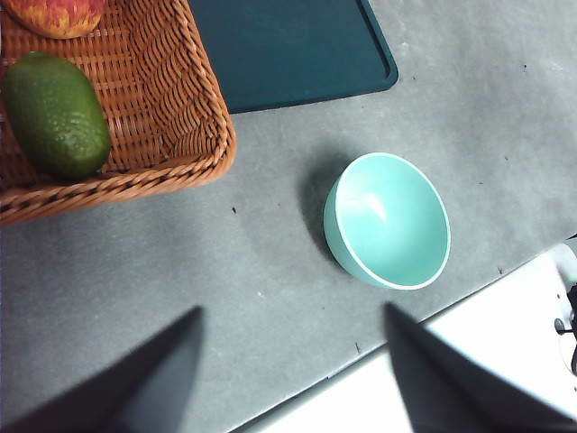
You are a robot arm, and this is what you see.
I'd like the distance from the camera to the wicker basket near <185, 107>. Around 302 mm.
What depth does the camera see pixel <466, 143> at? Depth: 514 mm.
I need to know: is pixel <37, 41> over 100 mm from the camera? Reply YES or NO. YES
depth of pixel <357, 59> Around 464 mm.
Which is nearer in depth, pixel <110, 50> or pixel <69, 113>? It looks like pixel <69, 113> is nearer.
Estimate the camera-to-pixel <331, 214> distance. Approximately 329 mm.
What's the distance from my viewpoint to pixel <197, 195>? Maybe 328 mm.
